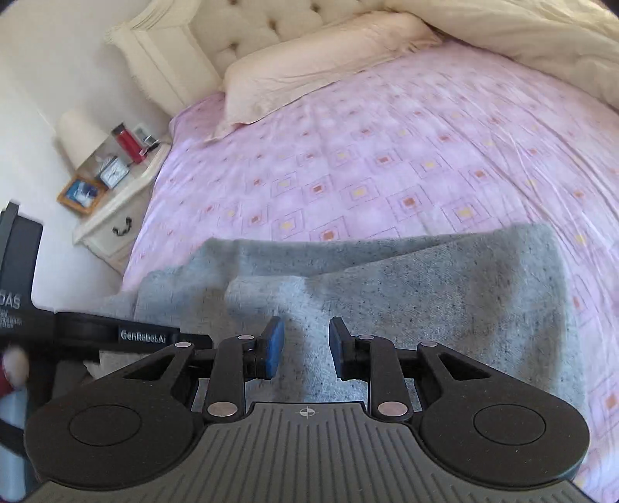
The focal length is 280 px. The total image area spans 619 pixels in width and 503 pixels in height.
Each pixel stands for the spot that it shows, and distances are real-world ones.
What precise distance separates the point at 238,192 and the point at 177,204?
0.169m

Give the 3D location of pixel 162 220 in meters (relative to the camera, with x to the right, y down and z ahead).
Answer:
(-0.279, -0.074, 0.506)

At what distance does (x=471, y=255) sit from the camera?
19.7cm

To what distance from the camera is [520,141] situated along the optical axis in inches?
10.15

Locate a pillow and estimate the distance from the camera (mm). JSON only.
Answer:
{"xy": [317, 58], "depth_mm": 596}

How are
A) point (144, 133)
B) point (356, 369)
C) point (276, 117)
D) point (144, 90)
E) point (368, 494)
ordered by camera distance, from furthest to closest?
1. point (144, 133)
2. point (144, 90)
3. point (276, 117)
4. point (356, 369)
5. point (368, 494)

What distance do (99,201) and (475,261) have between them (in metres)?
1.267

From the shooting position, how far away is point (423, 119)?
353 mm

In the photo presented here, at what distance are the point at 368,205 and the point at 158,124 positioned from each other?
1.163m

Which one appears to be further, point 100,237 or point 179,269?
point 100,237

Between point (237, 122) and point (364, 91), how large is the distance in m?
0.322

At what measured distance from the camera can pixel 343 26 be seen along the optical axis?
2.062 feet

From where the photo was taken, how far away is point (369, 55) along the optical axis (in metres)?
0.591

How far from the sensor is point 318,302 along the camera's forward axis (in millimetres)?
225

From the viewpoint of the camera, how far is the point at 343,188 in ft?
1.075

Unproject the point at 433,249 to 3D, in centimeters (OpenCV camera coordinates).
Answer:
(9.8, -0.7, 21.0)

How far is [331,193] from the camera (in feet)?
1.081

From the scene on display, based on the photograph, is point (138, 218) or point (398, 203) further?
point (138, 218)
